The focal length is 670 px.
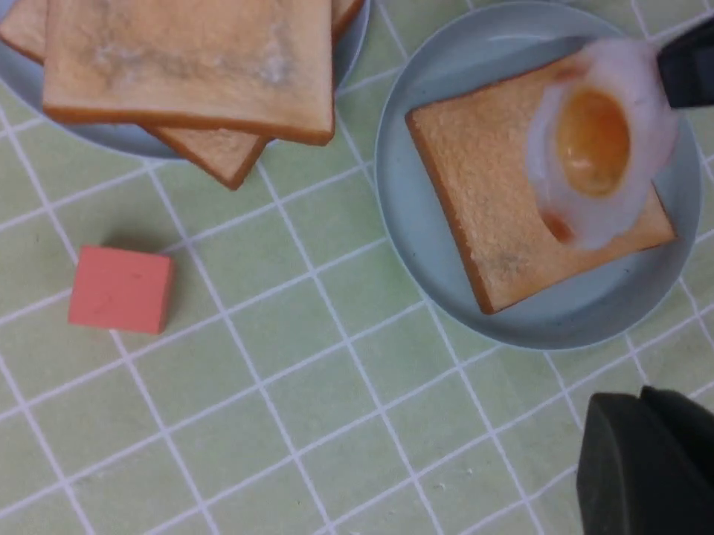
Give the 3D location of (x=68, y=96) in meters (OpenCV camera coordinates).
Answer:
(-0.115, -0.068, 0.274)

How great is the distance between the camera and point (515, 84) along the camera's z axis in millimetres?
355

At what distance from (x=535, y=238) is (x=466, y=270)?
4.0 centimetres

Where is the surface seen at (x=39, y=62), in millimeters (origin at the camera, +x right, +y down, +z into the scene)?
(-135, -88, 293)

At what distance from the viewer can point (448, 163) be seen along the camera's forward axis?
344 millimetres

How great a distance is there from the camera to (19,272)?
312mm

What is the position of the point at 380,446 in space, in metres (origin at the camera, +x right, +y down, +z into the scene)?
(0.012, 0.092, 0.341)

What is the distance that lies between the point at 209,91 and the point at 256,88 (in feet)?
0.064

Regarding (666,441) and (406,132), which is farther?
(406,132)

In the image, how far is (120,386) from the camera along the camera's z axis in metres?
0.317

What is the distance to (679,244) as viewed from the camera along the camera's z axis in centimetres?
37.1

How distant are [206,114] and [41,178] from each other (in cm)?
9.2

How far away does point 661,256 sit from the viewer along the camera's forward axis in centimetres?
37.5

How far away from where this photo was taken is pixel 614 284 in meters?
0.376

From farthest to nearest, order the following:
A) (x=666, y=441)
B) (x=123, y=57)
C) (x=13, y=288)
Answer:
(x=13, y=288) > (x=123, y=57) > (x=666, y=441)

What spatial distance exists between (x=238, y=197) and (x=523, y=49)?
178mm

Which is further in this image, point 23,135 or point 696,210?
point 696,210

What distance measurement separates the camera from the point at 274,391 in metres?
0.332

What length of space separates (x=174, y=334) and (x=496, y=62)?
0.224 meters

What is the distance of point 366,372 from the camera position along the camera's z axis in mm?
343

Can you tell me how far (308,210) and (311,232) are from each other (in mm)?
11

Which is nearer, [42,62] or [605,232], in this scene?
[42,62]

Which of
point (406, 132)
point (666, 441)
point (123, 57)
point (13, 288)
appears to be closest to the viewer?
point (666, 441)
